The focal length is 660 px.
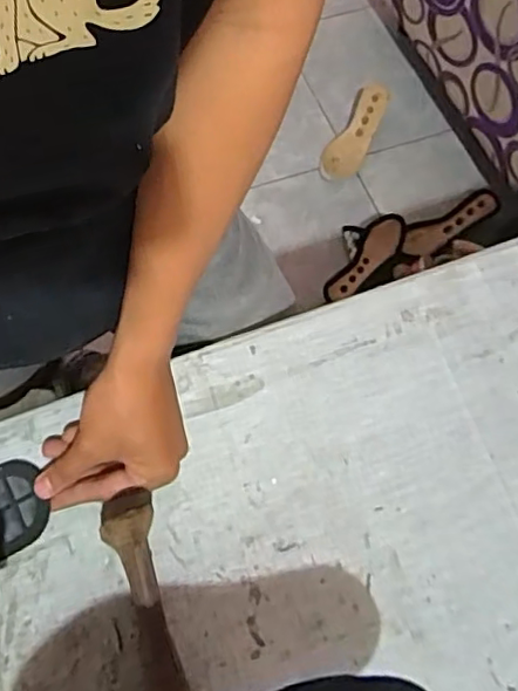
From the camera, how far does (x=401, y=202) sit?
1.515 meters

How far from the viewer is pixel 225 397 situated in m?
0.554

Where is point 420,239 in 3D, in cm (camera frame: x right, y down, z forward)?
(33.8, -24.8, 148.8)

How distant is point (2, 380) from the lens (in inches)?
20.90

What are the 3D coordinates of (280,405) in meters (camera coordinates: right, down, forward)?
(0.012, 0.040, 0.562)

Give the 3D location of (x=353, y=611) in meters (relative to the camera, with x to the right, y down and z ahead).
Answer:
(0.058, 0.175, 0.543)

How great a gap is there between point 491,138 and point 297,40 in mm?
1146

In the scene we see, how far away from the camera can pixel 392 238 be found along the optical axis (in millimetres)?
1342

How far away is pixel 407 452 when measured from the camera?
58.2cm

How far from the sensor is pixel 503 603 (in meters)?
0.568

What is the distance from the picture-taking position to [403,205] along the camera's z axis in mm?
1521

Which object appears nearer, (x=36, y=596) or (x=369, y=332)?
(x=36, y=596)

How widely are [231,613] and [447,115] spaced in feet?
4.303

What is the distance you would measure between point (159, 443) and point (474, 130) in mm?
1161

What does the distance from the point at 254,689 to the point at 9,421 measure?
0.247 meters

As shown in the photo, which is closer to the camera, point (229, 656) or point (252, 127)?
point (252, 127)

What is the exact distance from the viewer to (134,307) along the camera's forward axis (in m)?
0.428

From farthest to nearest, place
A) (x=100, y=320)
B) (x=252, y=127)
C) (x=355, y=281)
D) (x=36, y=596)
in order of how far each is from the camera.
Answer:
(x=355, y=281)
(x=36, y=596)
(x=100, y=320)
(x=252, y=127)

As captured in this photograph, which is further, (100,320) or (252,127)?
(100,320)

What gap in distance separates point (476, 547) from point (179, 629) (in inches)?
8.96

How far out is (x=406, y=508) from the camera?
1.877ft

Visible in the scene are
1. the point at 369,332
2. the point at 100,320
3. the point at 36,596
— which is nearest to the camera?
the point at 100,320

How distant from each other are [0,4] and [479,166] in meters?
1.469
